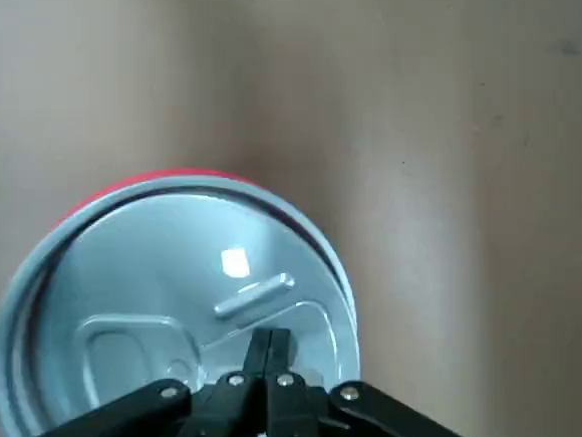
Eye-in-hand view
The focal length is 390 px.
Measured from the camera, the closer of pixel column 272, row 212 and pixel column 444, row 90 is pixel column 272, row 212.
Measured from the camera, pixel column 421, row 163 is 450 millimeters away.
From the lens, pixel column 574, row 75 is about 525 millimeters away.
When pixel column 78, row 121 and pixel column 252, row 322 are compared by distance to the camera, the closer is pixel column 252, row 322.
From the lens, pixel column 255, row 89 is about 392 millimeters away.
